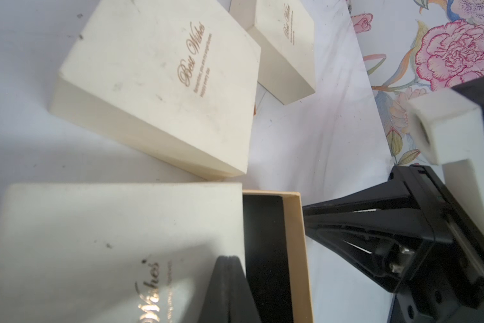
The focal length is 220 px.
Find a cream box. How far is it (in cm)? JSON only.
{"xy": [158, 72], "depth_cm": 9.5}
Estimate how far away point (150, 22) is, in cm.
9.7
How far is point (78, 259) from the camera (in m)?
0.063
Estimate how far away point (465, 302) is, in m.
0.122
